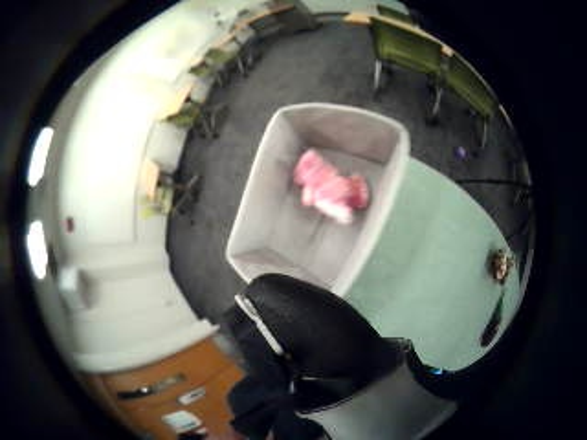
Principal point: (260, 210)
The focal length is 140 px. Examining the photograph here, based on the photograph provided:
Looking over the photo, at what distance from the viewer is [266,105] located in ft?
4.328

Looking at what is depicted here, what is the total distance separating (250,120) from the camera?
140.8cm

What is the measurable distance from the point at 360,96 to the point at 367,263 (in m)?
1.446

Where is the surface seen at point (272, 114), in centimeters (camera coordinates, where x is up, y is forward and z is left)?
(98.3, 127.8, -11.8)

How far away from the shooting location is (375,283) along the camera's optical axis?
0.880ft

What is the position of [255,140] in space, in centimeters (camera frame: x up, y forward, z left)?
(71.2, 134.7, 5.0)

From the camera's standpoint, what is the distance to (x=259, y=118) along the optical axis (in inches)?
53.12

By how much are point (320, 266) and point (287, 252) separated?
0.102 meters

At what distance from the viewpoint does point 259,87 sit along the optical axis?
4.567 ft

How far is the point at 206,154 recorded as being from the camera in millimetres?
1741

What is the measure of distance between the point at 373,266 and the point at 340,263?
0.087 meters

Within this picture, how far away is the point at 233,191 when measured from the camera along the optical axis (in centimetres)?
143.9

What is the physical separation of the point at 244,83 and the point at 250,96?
362 mm

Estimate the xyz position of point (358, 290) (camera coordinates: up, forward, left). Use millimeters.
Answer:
(-205, 285, -249)

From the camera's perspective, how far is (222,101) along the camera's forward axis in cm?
169.6

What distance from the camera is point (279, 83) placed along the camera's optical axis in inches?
49.55
